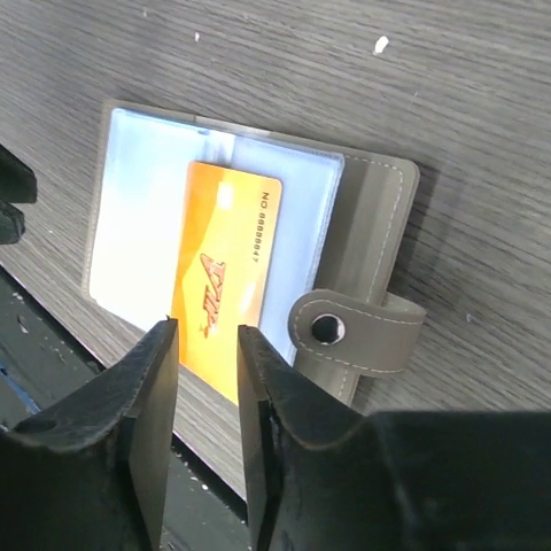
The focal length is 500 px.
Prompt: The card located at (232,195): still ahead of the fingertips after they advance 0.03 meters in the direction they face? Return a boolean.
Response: true

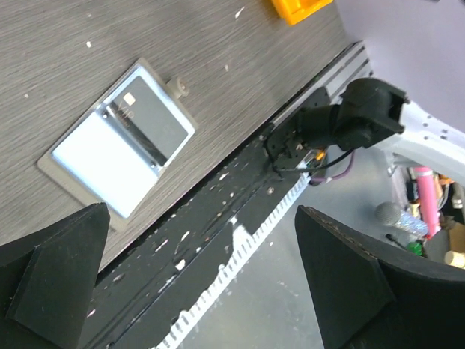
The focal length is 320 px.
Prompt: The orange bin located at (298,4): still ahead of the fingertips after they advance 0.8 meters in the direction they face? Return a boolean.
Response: false

